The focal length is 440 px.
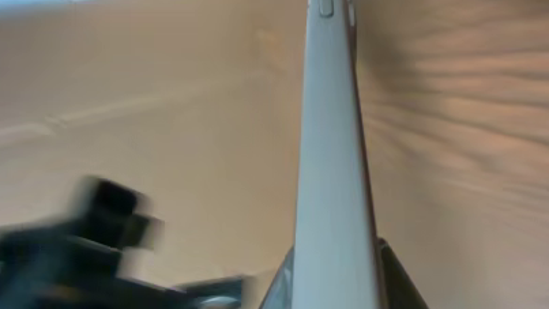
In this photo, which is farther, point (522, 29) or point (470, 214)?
point (470, 214)

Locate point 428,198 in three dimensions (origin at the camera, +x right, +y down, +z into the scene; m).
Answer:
(0.092, 0.026, 0.258)

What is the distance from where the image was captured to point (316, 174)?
0.284 feet

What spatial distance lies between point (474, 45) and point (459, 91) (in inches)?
1.06

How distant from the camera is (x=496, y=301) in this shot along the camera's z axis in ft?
0.69

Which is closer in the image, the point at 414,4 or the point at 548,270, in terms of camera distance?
the point at 548,270

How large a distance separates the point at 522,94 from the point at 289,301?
12.7 centimetres

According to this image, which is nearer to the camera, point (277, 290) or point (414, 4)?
point (277, 290)

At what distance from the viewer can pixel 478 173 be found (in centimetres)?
19.6

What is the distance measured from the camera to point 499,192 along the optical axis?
0.18m

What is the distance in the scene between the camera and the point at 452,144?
0.695 ft

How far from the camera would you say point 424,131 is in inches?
9.39

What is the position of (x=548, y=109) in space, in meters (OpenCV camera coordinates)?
(0.094, -0.015, 0.141)

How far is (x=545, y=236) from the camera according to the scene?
0.528ft

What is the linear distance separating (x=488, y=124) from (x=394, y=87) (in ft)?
0.30

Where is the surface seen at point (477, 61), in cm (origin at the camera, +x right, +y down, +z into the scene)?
(8.4, -3.8, 17.3)

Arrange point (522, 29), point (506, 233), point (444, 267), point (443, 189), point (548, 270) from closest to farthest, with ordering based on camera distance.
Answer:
point (522, 29) → point (548, 270) → point (506, 233) → point (443, 189) → point (444, 267)

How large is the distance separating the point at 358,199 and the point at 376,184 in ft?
0.89

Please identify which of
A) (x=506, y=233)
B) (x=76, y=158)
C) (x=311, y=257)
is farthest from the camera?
(x=76, y=158)

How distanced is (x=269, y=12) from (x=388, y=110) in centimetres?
38.6

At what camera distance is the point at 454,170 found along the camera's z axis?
0.712 feet

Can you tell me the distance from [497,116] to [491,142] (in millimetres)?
14

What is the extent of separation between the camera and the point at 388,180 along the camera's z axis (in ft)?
1.04
